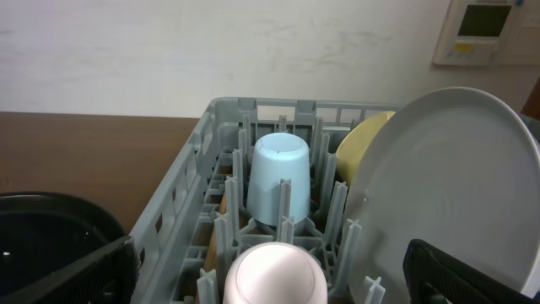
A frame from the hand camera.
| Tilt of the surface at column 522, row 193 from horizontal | 83° |
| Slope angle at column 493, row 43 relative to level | 90° |
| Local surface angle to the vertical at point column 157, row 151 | 90° |
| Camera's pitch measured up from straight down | 60° |
